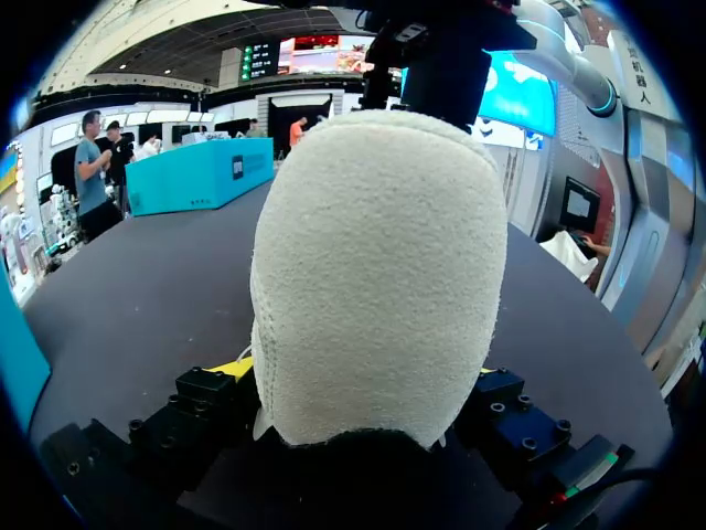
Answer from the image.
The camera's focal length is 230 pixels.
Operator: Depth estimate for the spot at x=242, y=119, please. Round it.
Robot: ~164 inches.
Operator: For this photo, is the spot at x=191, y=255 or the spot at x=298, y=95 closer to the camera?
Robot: The spot at x=191, y=255.
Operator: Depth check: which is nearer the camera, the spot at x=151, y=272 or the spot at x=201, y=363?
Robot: The spot at x=201, y=363.
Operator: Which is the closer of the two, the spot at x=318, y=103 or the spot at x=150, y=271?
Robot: The spot at x=150, y=271.
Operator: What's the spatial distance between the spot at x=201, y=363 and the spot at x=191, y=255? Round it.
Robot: ~7 inches.
